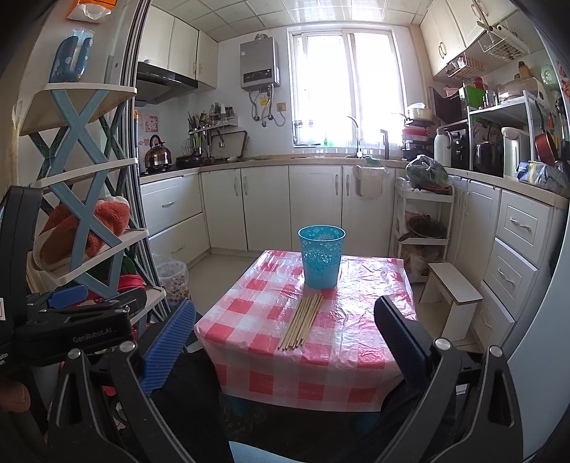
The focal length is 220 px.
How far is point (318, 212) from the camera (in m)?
1.528
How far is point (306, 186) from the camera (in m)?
1.487
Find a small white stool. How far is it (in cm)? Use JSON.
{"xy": [446, 282], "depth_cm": 82.9}
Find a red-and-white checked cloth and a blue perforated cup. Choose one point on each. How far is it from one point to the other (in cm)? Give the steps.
Red-and-white checked cloth: at (345, 368), depth ≈ 34.9 cm
Blue perforated cup: at (321, 242), depth ≈ 55.4 cm
Offset in the image plane ≈ 23.7 cm
Depth offset = 55.4 - 34.9 = 20.5 cm
Straight-line distance = sqrt(offset in the image plane^2 + depth offset^2) = sqrt(23.7^2 + 20.5^2) = 31.3 cm
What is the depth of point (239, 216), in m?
1.694
